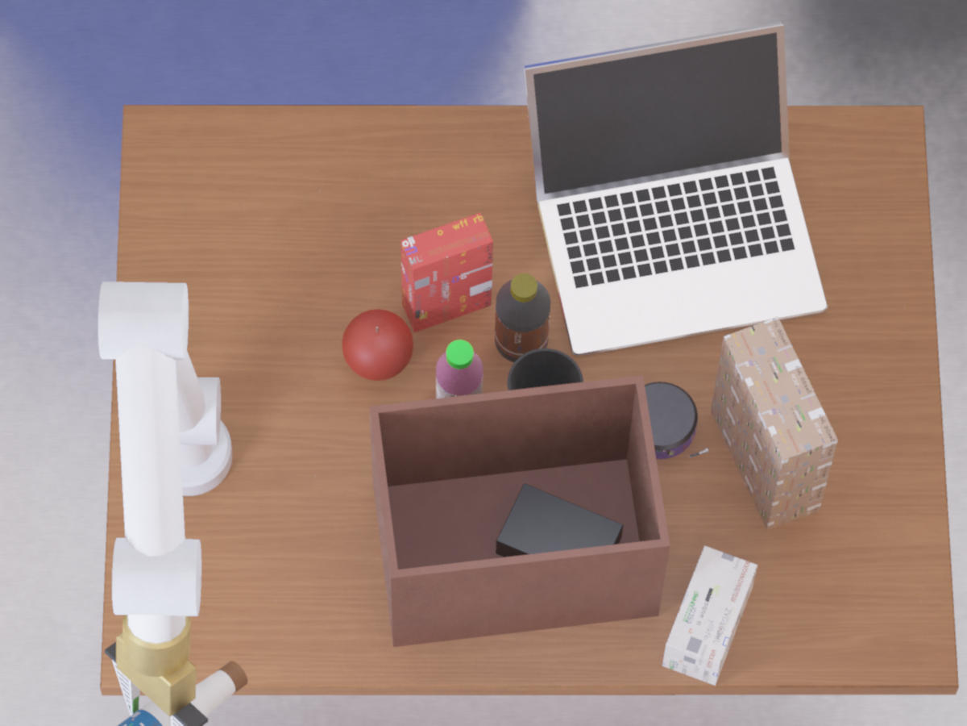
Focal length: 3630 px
3D dist the box @ (446, 272) to the bottle @ (521, 317) (centimetres) ... 10
depth of point (378, 506) (centimetres) ... 402
line length the laptop @ (670, 190) to point (332, 214) (centimetres) ... 40
the laptop @ (670, 190) distance to camera (centimetres) ... 427
point (467, 298) ↔ point (378, 506) distance (centimetres) ... 30
dist point (905, 691) to point (119, 486) (centimetres) ... 92
